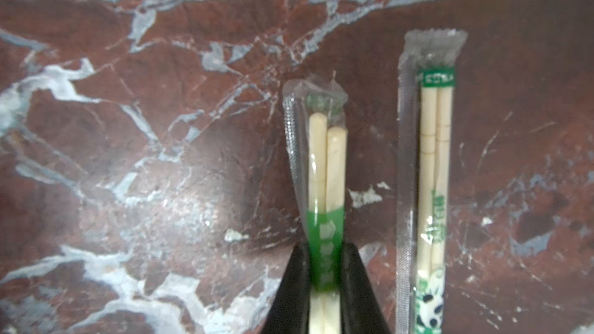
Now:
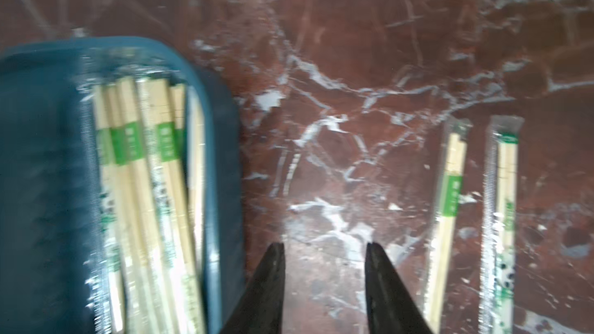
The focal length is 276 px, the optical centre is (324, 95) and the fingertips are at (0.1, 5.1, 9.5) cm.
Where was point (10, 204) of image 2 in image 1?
out of view
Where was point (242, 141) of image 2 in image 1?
out of view
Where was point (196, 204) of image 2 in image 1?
out of view
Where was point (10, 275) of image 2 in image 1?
out of view
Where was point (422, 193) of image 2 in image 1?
[285, 202]
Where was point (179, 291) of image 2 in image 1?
out of view
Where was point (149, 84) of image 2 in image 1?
out of view
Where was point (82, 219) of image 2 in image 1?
out of view
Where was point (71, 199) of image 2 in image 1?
out of view
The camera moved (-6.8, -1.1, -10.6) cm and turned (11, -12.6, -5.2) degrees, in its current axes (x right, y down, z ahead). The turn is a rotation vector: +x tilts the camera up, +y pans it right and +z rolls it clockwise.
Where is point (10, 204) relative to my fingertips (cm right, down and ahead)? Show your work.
Match in image 1: out of view, so can't triangulate
Depth by eye ≈ 19.0 cm
Right of the camera ≈ -21.7 cm
Down from the camera ≈ 7.0 cm
From the fingertips = (right, down, depth) - fingertips = (-21.7, 7.0, 19.0) - (0.1, 5.1, 9.5) = (-21.8, 1.9, 9.5) cm
Between the fingers? no
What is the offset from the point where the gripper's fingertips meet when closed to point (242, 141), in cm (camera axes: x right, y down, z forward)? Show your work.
Match in image 1: out of view, so can't triangulate
Depth by eye ≈ 21.6 cm
Right of the camera ≈ -6.3 cm
Down from the camera ≈ 3.3 cm
From the fingertips = (right, down, depth) - fingertips = (-6.3, 3.3, 21.6) - (0.1, 5.1, 9.5) = (-6.4, -1.8, 12.1) cm
Between the fingers? no
